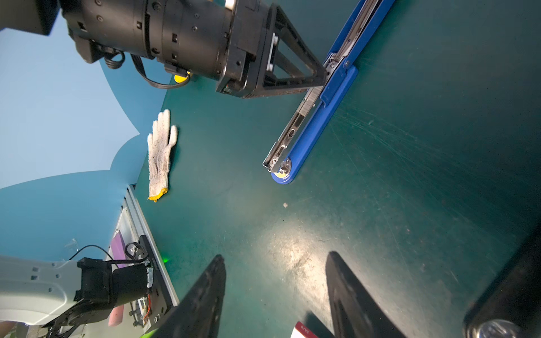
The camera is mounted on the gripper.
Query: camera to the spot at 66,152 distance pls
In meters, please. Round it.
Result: Around 0.49 metres.
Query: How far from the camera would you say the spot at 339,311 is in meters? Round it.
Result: Depth: 0.08 metres.
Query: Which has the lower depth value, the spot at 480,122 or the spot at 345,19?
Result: The spot at 480,122 is closer to the camera.
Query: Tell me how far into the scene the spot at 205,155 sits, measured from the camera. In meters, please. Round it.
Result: 0.37 metres from the camera.
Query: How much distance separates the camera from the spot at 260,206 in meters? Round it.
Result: Approximately 0.26 metres.
